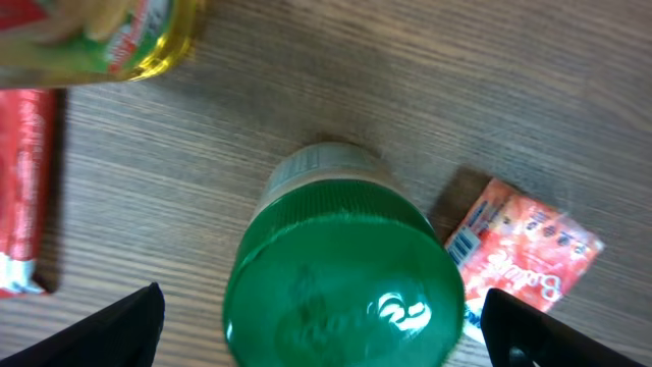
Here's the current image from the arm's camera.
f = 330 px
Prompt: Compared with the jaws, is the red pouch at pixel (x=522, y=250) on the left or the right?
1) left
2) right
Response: 2)

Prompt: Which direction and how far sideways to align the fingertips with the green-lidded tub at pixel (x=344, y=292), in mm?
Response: 5 millimetres to the right.

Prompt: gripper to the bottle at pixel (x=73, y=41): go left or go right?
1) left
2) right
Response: 1)

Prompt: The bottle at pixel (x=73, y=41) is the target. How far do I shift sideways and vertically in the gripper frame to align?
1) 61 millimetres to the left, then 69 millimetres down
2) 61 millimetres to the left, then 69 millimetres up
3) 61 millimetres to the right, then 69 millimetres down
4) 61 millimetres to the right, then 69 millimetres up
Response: 2)

